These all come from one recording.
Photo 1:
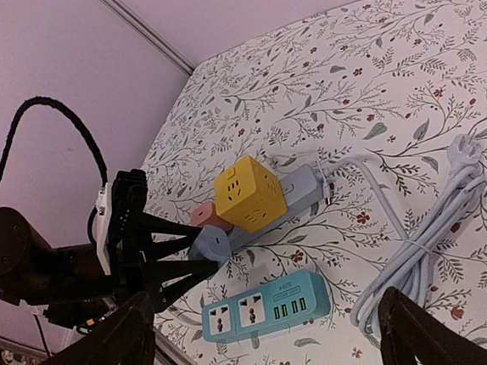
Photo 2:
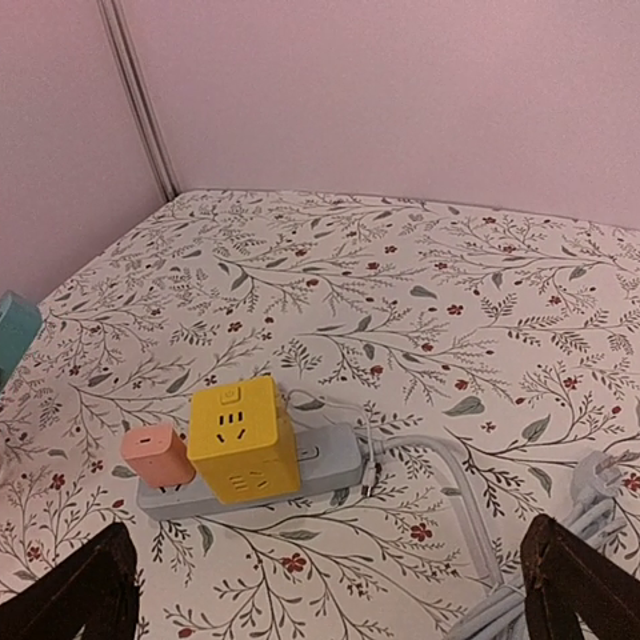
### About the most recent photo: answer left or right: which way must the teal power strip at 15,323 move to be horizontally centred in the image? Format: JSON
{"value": "right"}

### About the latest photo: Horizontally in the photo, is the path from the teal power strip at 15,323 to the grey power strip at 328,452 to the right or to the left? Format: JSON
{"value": "right"}

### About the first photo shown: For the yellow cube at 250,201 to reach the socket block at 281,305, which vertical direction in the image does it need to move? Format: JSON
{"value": "down"}

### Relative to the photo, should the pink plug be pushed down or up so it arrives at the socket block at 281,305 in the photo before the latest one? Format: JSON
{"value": "down"}

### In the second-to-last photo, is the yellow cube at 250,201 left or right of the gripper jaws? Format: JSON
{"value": "left"}

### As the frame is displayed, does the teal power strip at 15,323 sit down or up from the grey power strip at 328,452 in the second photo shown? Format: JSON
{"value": "up"}

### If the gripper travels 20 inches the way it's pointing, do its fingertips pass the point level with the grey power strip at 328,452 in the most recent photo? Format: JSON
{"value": true}

